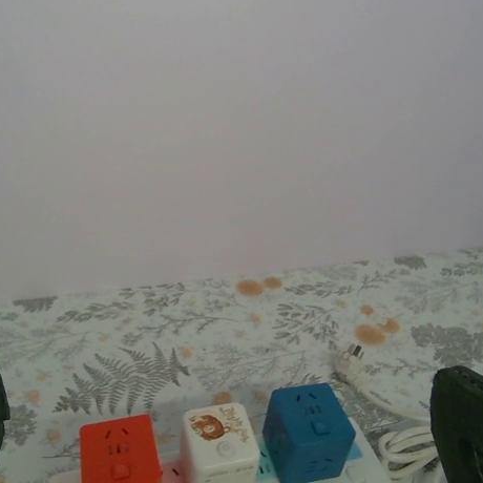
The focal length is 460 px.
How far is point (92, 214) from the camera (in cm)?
59.2
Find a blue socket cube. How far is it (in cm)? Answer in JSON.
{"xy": [308, 429], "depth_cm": 38.3}
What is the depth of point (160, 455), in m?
0.450
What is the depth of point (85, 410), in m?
0.489
